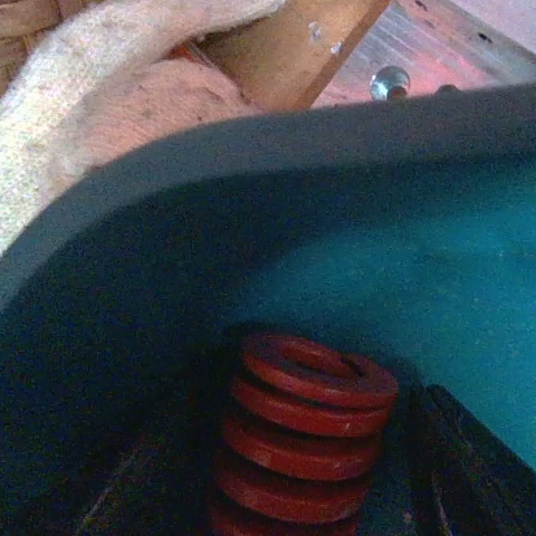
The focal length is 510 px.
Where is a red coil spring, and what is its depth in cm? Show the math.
Pixel: (309, 412)
Edge pixels: (222, 426), (369, 469)
Size in the image = sqrt((369 - 222)**2 + (469 - 426)**2) = 153 px
Physical size ~ 2.6 cm
Distance = focal length * physical size / size in the image = 510 * 2.6 / 153 = 8.7 cm
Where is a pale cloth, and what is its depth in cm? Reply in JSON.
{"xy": [90, 97], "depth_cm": 9.7}
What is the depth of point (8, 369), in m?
0.061
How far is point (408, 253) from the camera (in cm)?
8.7
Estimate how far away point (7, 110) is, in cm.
10.7
